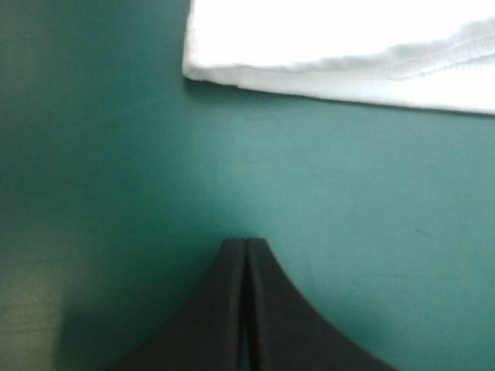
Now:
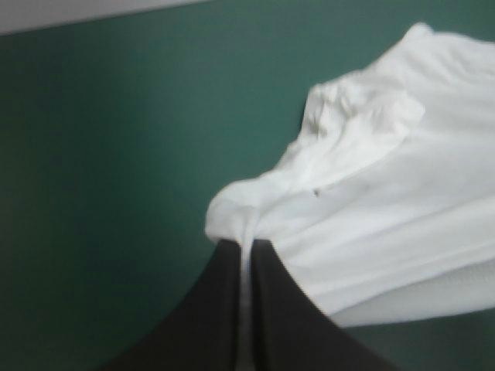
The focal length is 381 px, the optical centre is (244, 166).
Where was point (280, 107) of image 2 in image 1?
out of view
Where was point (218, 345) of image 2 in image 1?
on the gripper
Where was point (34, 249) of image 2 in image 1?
out of view
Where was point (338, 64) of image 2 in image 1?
out of view
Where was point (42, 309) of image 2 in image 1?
out of view
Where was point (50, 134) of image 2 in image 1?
out of view
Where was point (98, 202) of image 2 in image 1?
out of view
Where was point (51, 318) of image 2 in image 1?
out of view
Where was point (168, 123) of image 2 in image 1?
out of view
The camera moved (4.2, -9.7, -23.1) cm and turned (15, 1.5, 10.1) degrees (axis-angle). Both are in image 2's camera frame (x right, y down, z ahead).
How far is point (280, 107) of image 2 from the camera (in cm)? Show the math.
Same point in image 1: out of view, so can't triangulate
Depth by eye ≈ 45.6 cm
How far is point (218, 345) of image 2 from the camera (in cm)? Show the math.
Same point in image 1: it moves with the camera, so can't triangulate
Depth by eye ≈ 6.5 cm
